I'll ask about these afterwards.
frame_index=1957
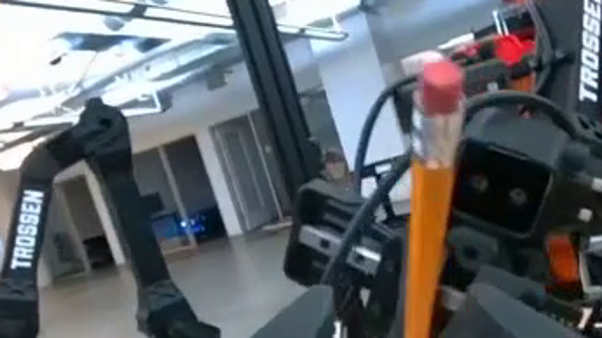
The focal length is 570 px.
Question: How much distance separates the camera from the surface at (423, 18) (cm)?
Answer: Roughly 508 centimeters

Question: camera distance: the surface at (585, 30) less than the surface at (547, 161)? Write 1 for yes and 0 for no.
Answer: 0

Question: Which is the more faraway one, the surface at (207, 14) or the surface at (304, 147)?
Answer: The surface at (207, 14)

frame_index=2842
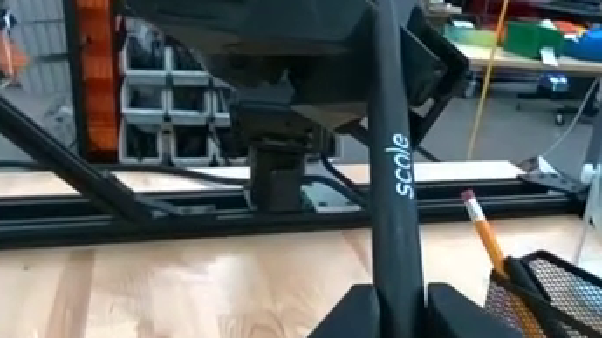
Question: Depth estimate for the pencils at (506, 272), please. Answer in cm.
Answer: Roughly 31 centimeters

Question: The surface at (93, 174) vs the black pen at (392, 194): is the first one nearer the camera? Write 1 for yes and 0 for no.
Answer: 0

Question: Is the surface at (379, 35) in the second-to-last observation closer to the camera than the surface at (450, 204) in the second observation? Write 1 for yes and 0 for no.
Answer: 0

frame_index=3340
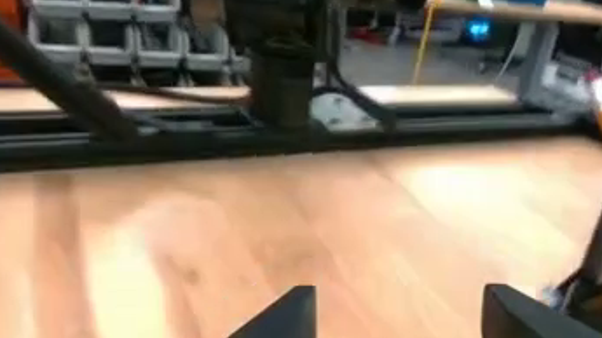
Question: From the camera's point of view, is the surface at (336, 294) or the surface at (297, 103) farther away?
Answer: The surface at (297, 103)

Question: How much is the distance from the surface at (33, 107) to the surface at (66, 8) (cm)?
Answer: Roughly 150 centimeters

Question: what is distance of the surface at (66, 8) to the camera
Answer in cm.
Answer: Roughly 181 centimeters

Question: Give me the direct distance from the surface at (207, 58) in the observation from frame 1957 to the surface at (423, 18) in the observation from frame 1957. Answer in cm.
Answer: Roughly 200 centimeters

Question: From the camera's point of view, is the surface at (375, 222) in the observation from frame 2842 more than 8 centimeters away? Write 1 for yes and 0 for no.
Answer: 1

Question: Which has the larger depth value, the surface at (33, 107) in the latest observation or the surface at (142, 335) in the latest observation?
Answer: The surface at (33, 107) in the latest observation

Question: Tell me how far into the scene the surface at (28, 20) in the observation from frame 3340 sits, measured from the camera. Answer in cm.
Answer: Roughly 189 centimeters

